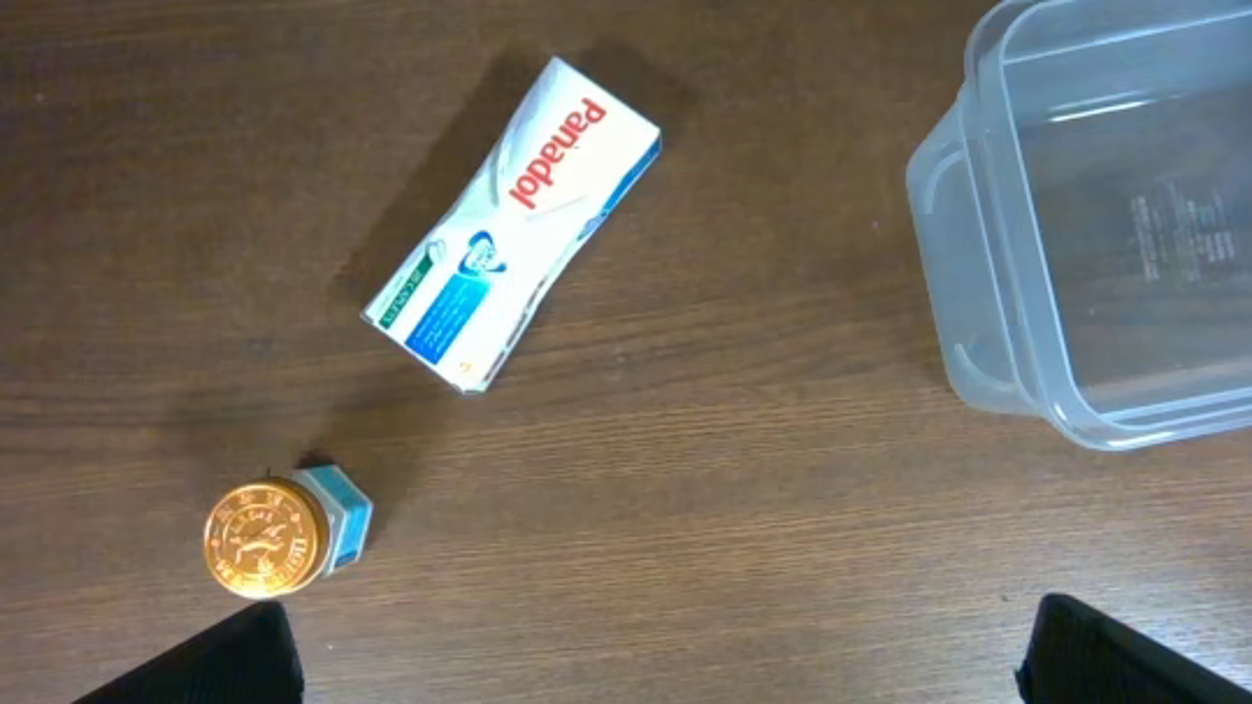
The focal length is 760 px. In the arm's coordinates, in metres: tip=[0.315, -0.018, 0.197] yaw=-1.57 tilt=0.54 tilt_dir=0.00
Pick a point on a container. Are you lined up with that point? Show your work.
Container: pixel (1160, 166)
Going straight down, the gripper lands at: (664, 500)
Gap right in the image ≈ 0.205 m
Gap up in the image ≈ 0.140 m
Image right, in the arm's axes = (cos(yaw), sin(yaw)) = (cos(-1.57), sin(-1.57)) = (0.001, -1.000)
Image up, in the arm's axes = (-sin(yaw), cos(yaw)) = (1.000, 0.001)
Move = gap right * image right + gap up * image up = 0.205 * (0.001, -1.000) + 0.140 * (1.000, 0.001) = (0.140, -0.205) m
New position = tip + move = (0.315, -0.018) + (0.140, -0.205) = (0.455, -0.223) m
Distance to move = sqrt(0.140^2 + (-0.205)^2) = 0.248 m
Lined up (within 0.02 m)? 0.248 >= 0.02, so no
